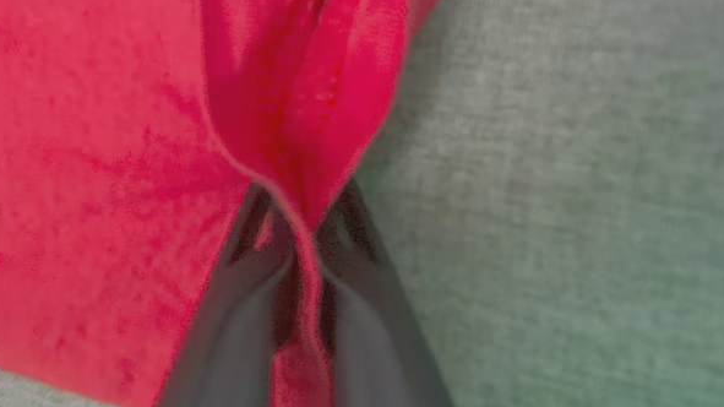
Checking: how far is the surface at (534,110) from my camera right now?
8.3 centimetres
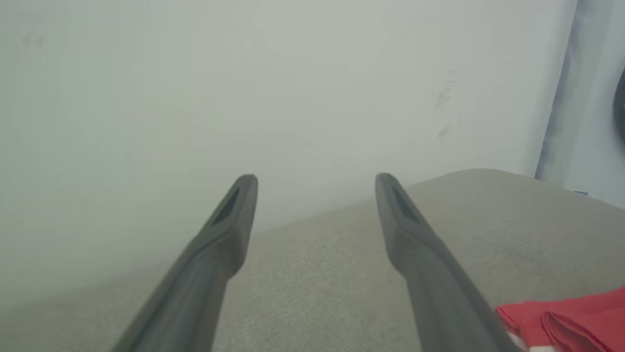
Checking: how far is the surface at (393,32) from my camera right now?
57.8 centimetres
